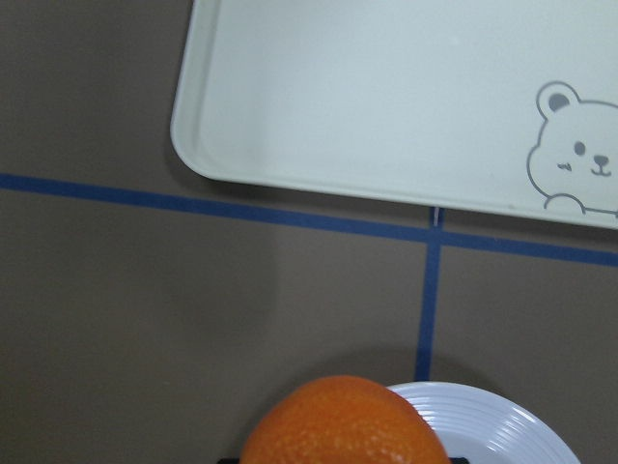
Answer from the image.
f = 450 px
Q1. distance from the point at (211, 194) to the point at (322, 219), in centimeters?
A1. Straight line: 7.8 cm.

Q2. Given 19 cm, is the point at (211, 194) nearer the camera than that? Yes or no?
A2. No

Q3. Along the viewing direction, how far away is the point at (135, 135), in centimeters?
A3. Close to 31.1 cm.

